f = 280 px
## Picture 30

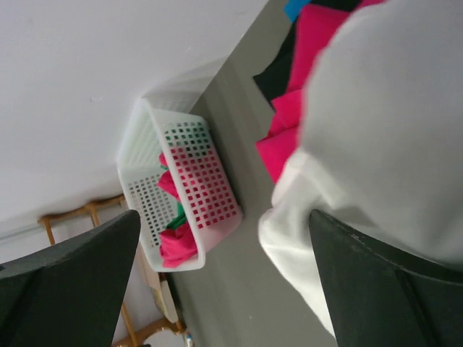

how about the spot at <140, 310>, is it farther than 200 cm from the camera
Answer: no
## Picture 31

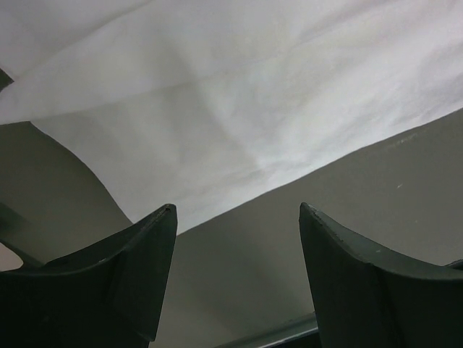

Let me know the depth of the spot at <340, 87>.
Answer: approximately 15.5 cm
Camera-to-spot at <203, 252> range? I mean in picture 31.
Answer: approximately 23.6 cm
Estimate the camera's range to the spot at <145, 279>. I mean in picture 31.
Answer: approximately 10.1 cm
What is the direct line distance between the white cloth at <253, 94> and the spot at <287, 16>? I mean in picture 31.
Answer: approximately 4.1 cm
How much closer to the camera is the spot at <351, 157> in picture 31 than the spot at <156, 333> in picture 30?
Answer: 77.1 cm
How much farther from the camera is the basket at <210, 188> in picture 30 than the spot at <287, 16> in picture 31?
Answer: 29.2 cm
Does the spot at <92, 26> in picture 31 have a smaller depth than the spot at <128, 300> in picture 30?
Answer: yes
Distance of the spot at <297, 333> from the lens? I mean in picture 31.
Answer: approximately 35.0 cm
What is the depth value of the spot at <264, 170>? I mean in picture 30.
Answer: approximately 38.1 cm
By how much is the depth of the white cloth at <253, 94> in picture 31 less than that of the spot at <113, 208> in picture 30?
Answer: 88.9 cm
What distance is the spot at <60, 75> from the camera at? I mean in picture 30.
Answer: approximately 29.4 cm
